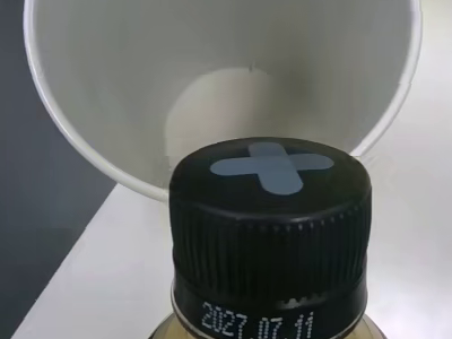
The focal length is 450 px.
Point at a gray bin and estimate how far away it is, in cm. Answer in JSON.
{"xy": [226, 14], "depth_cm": 38.8}
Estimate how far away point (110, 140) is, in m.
0.28
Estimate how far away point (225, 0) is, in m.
0.37
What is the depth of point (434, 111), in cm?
46.9
